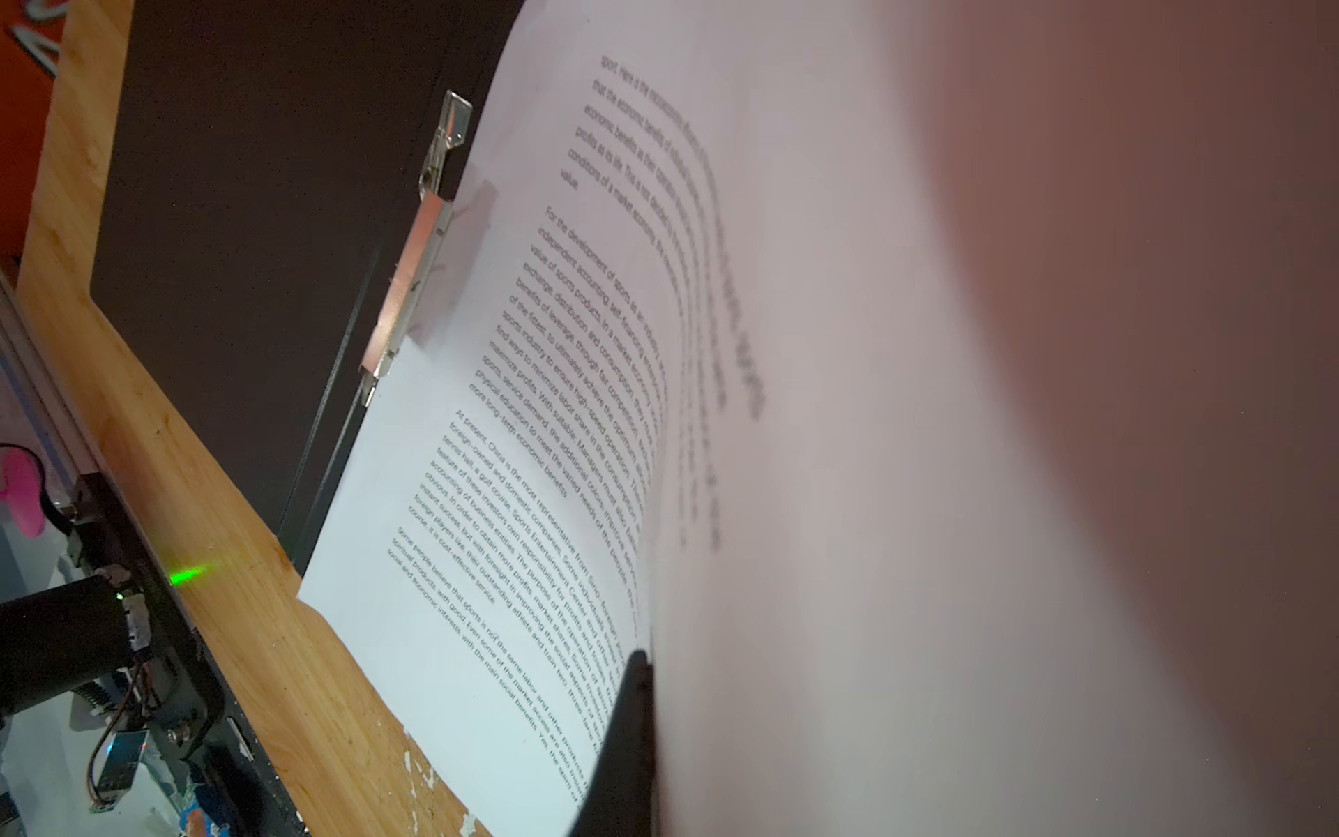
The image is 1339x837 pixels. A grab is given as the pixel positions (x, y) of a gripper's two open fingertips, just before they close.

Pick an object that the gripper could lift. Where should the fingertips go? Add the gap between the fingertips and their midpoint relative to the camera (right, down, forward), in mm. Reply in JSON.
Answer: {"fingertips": [[399, 377], [481, 186]], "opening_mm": 83, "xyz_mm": [-87, -43, 186]}

